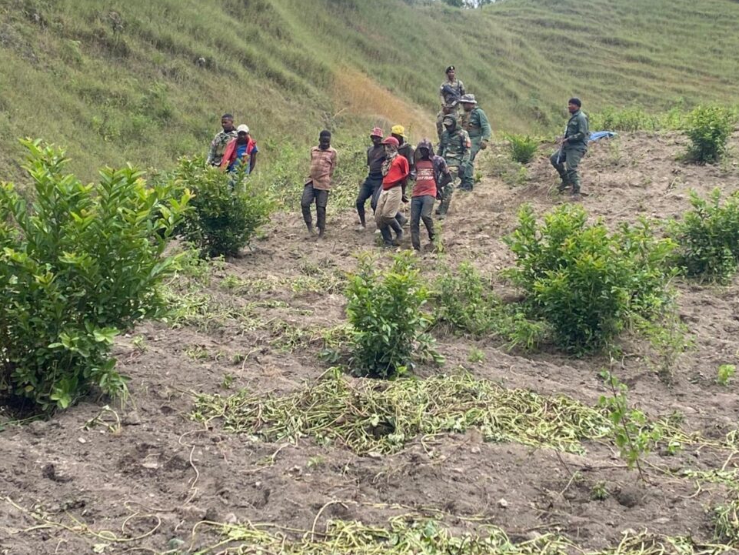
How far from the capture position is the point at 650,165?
39.8 ft

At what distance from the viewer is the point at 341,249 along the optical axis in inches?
377

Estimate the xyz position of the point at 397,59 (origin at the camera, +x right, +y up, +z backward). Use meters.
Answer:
(1.13, 8.63, -28.35)

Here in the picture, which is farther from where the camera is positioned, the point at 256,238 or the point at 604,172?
the point at 604,172

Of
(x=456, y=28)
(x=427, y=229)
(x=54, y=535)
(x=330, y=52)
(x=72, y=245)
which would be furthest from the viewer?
(x=456, y=28)

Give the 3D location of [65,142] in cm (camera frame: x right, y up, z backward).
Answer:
(-544, 243, -1282)

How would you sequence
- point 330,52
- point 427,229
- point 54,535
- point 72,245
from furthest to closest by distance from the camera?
1. point 330,52
2. point 427,229
3. point 72,245
4. point 54,535

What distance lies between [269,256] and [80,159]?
211 inches

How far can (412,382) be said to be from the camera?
4.81 metres

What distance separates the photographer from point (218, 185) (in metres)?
8.52

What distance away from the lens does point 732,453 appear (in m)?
4.18

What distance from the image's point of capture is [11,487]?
3.33 metres

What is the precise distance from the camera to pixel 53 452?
3.66 metres

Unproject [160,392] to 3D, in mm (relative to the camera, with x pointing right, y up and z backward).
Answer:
(-1307, -716, -4484)

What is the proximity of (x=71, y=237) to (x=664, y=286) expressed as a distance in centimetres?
552

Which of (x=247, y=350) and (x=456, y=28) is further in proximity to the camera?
(x=456, y=28)

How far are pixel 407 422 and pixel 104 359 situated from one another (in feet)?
5.93

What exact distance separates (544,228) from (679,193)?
4.88 m

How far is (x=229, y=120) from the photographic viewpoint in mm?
10076

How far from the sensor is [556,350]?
621 centimetres

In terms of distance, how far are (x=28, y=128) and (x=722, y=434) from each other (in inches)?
463

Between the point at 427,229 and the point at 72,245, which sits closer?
the point at 72,245

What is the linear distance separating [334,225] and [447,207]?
1.78 meters
